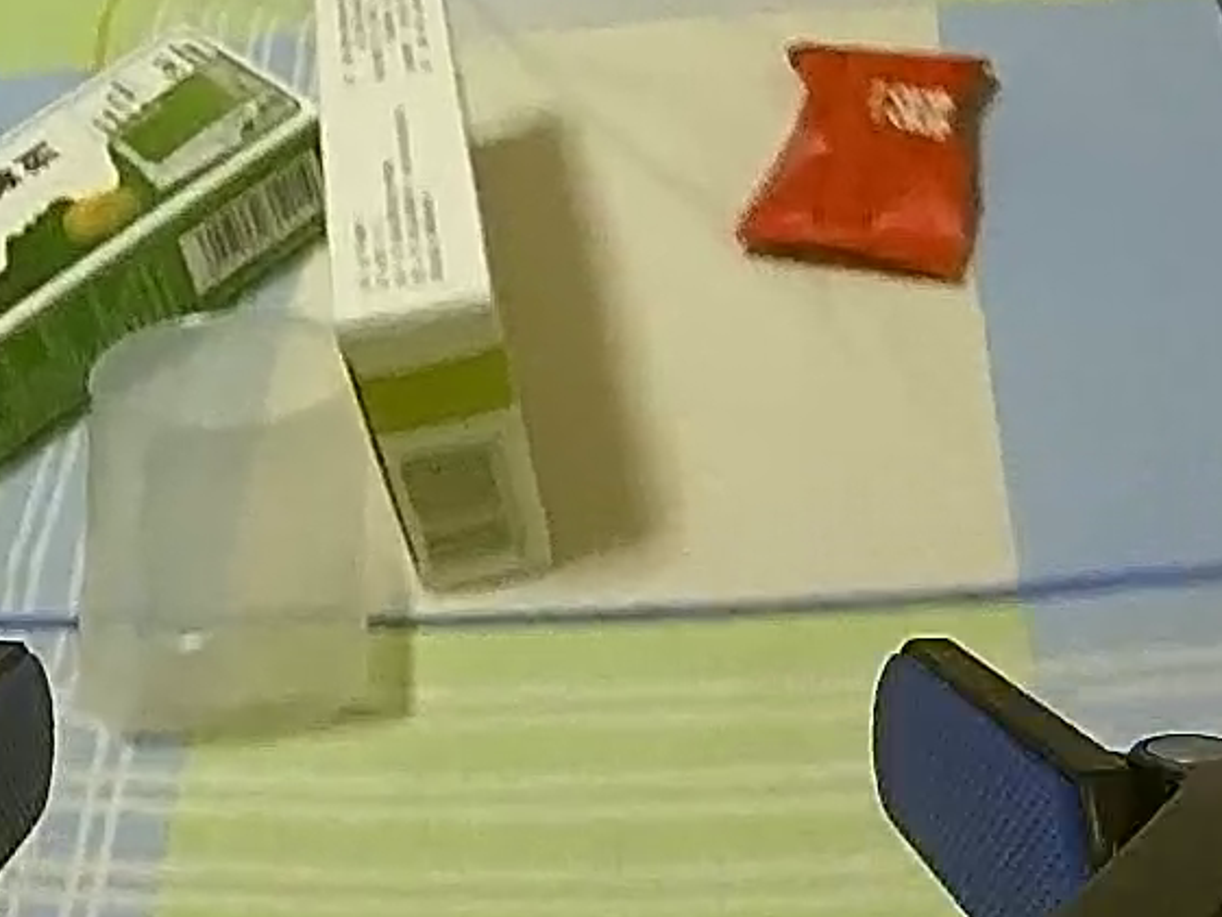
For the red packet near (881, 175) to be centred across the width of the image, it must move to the left.
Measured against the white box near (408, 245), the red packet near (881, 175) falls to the right in the image.
